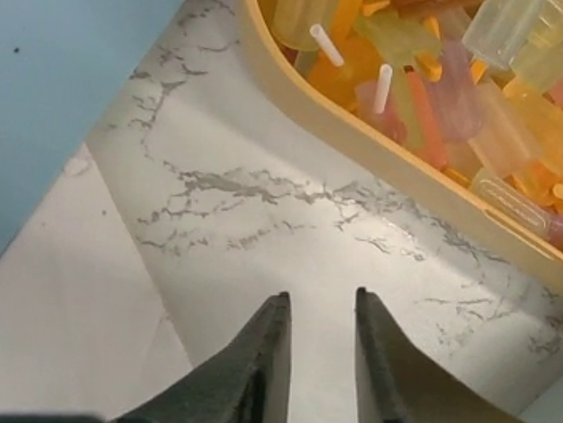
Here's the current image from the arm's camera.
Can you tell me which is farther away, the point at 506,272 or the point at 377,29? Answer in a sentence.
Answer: Ranking the point at 506,272 and the point at 377,29 by depth, the farther comes out as the point at 506,272.
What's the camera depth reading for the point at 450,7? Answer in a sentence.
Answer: The distance from the camera to the point at 450,7 is 16.7 cm.
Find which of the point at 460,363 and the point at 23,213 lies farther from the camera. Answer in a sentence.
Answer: Measured from the camera, the farther of the point at 460,363 and the point at 23,213 is the point at 460,363.
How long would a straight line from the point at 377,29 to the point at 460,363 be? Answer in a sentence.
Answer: The vector from the point at 377,29 to the point at 460,363 has a length of 10.1 cm.
